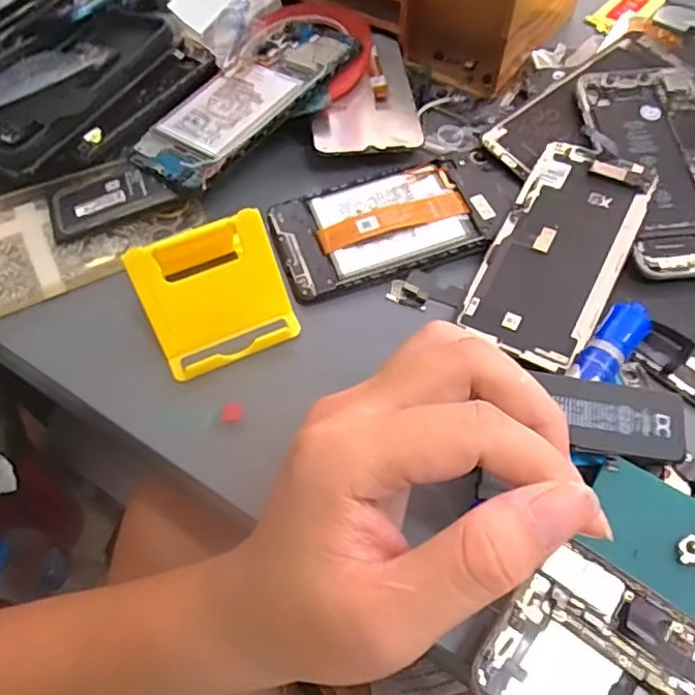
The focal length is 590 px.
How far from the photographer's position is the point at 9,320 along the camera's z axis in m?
0.331

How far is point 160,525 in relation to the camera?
48.8 centimetres

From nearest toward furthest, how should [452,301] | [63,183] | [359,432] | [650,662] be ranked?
[359,432] < [650,662] < [452,301] < [63,183]

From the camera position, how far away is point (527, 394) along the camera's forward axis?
19.5 centimetres

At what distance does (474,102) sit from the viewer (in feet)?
1.350

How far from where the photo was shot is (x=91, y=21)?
16.35 inches

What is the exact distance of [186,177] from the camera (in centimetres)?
34.5

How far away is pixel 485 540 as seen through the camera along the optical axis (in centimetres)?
16.1

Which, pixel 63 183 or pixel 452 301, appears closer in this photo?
pixel 452 301

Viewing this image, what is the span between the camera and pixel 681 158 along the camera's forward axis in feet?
1.138

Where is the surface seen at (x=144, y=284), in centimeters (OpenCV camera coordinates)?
(-10.0, -3.1, 29.0)

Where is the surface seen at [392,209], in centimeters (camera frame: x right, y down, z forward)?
(2.7, -8.1, 34.9)

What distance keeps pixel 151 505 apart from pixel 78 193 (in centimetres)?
25.8

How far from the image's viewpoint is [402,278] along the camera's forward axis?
33.3 cm

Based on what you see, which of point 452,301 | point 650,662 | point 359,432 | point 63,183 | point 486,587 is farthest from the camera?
point 63,183

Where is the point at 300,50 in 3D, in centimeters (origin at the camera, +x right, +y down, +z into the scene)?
(-3.1, -19.8, 39.3)

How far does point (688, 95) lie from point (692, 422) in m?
0.215

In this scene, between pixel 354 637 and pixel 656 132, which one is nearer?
pixel 354 637

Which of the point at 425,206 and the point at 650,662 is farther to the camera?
the point at 425,206

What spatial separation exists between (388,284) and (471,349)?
0.139 meters

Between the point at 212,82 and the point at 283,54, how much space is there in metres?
0.051

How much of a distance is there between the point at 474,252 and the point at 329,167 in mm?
115

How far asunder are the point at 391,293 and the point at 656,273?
0.143 m
